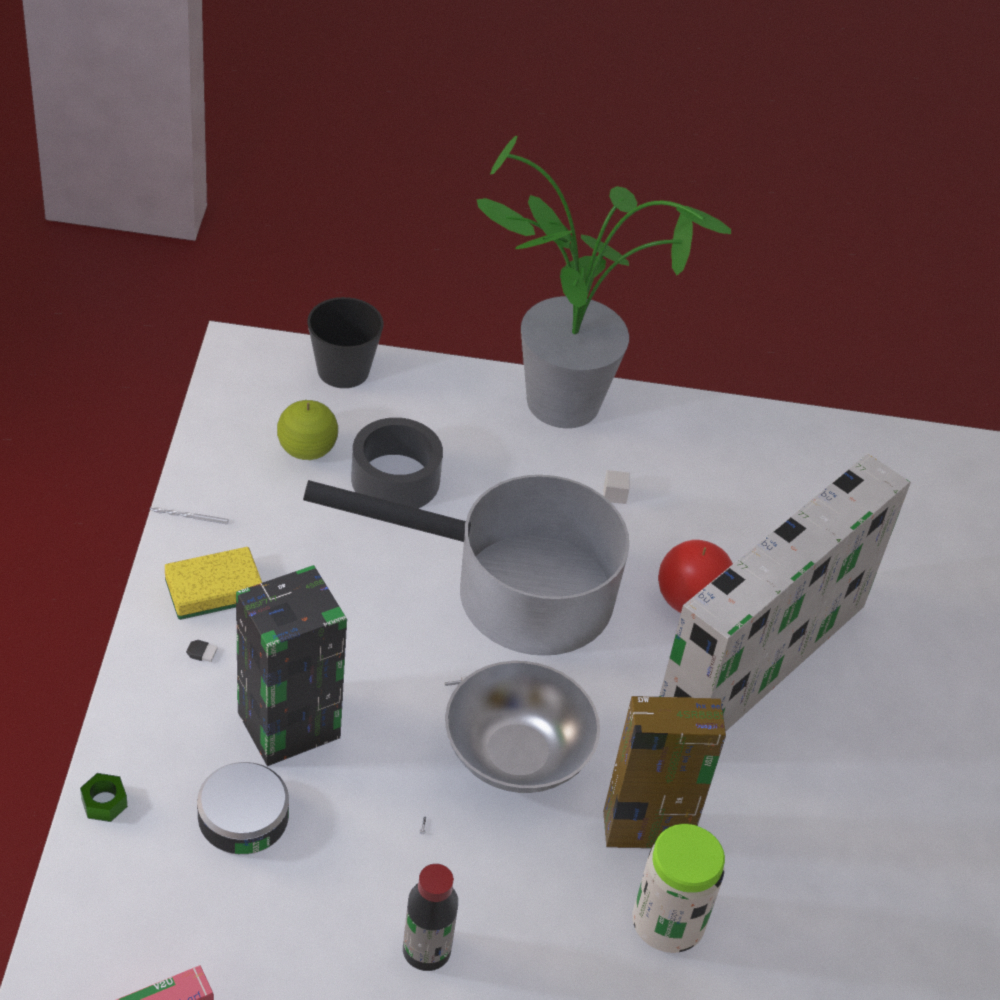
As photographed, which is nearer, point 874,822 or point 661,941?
point 661,941

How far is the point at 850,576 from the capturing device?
6.223ft

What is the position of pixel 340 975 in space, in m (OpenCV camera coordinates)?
(-0.142, 0.423, 1.657)

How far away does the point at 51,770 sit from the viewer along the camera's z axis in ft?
8.557

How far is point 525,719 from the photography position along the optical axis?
1.860 m

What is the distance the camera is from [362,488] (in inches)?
80.01

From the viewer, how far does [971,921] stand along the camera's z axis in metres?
1.757

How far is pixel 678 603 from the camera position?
1.941 meters

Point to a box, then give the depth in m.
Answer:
(290,664), 1.697 m

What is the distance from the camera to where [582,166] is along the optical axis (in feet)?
12.030

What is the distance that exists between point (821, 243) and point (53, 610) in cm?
164.1

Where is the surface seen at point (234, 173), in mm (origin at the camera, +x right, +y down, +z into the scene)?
(-506, -622, 3547)

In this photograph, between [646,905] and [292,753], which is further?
[292,753]

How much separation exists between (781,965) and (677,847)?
0.171m

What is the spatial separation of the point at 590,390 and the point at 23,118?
1919 mm

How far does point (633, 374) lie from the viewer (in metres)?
3.274

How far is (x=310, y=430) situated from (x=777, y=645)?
56.3 centimetres

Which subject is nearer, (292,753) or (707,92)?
(292,753)
